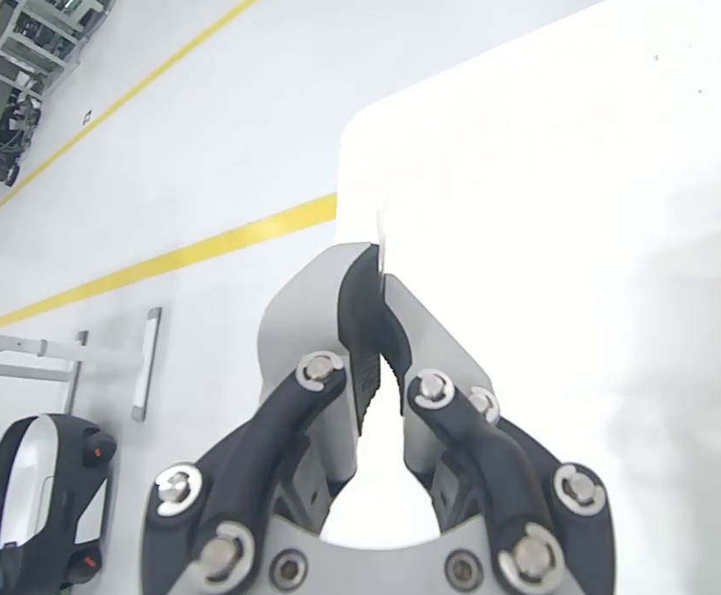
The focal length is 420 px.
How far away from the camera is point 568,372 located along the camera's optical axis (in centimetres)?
32.7

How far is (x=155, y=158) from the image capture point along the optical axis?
2271 millimetres

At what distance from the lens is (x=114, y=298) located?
2.126m

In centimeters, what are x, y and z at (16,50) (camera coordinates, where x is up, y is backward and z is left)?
(222.9, -356.0, 312.4)

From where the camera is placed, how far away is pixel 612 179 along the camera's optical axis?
13.30 inches

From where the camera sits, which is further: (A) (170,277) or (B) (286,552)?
(A) (170,277)

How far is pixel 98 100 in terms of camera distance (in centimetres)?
308.7

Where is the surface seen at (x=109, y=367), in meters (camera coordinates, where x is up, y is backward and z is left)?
(-0.329, -1.969, 1.175)

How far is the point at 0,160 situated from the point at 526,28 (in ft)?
15.582

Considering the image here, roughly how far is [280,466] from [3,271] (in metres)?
4.331

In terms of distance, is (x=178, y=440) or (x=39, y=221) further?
(x=39, y=221)

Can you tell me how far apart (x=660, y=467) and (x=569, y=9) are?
1.298m

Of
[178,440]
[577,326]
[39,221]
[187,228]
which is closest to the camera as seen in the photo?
[577,326]

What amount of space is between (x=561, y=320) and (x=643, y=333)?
0.061 m

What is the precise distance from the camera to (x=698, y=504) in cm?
26.0

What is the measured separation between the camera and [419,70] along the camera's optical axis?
1340mm

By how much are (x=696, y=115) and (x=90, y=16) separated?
518.2cm

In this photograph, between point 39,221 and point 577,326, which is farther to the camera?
point 39,221

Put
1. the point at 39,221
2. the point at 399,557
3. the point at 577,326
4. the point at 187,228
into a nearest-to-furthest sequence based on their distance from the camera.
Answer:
the point at 399,557 → the point at 577,326 → the point at 187,228 → the point at 39,221

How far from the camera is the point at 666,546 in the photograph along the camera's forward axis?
0.868 ft

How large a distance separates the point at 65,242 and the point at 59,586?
79.52 inches

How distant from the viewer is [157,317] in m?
1.843

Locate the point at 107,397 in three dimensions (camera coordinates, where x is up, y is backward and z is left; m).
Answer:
(-0.453, -1.913, 1.153)
